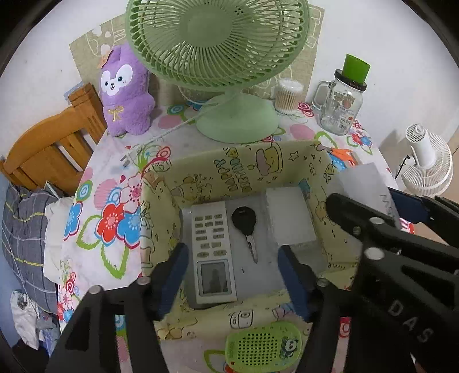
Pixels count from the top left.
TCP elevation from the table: 9.0 centimetres
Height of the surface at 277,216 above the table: 3.9 centimetres
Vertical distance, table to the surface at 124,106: 7.6 centimetres
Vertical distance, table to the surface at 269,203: 3.9 centimetres
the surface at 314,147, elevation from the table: 9.0 centimetres
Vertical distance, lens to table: 22.2 centimetres
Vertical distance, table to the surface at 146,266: 9.7 centimetres
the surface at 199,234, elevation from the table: 2.9 centimetres
